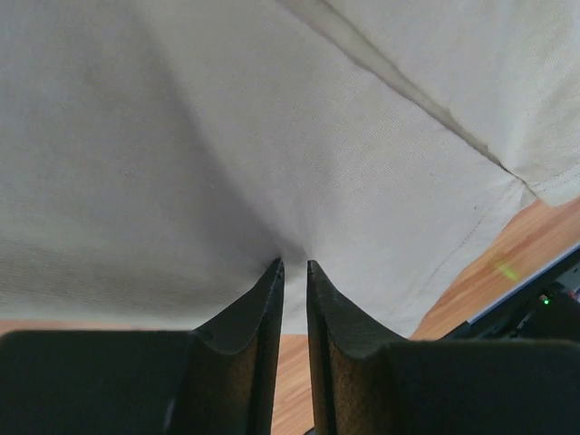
Query: What is the depth value of point x=293, y=341?
Result: about 8 in
Query: What's the depth of point x=306, y=236 in this frame?
Result: about 6 in
Query: Okay, point x=184, y=309 versus point x=265, y=62: which one's closer to the camera?
Result: point x=265, y=62
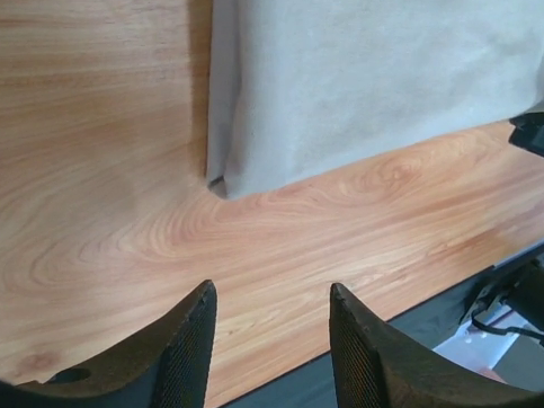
Query: What is the depth value of point x=483, y=21?
Result: about 8 in
Query: What's the depth of point x=25, y=299 in this frame?
Result: about 6 in
Query: Okay, point x=244, y=80 versus point x=219, y=291: which one's closer to the camera?
Result: point x=244, y=80
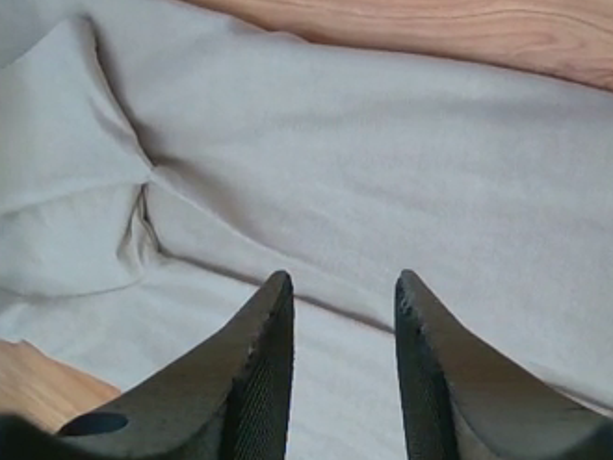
Query: What is the depth value of point x=283, y=345?
Result: about 5 in
Query: What's the depth of point x=435, y=353 in this frame?
Result: about 4 in
Query: Okay, point x=153, y=134 versus point x=498, y=208: which one's closer to the camera?
Result: point x=498, y=208
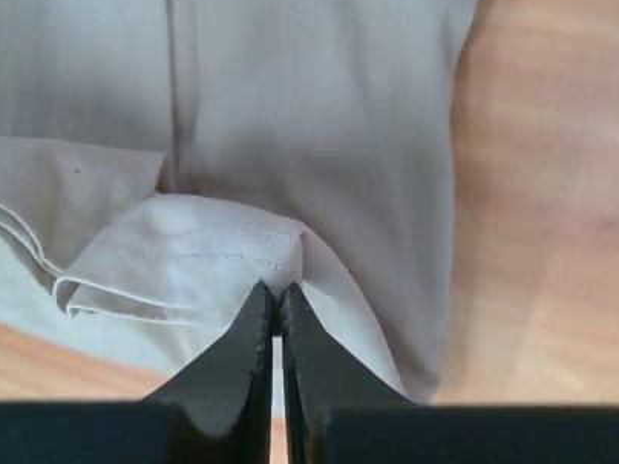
Query: What is the depth value of point x=225, y=372?
Result: about 4 in
Query: What's the depth of point x=173, y=175 in this frame?
Result: about 10 in
